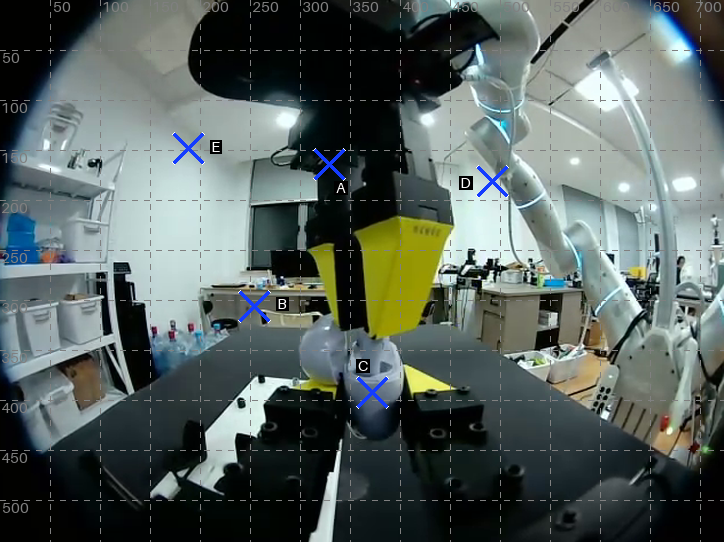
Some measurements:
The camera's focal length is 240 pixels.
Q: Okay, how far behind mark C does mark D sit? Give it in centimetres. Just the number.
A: 270.8
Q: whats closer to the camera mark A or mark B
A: mark A
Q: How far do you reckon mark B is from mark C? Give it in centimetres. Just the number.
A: 319.6
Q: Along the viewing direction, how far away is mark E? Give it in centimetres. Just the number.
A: 185.4
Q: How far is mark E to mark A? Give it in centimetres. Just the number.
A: 286.0
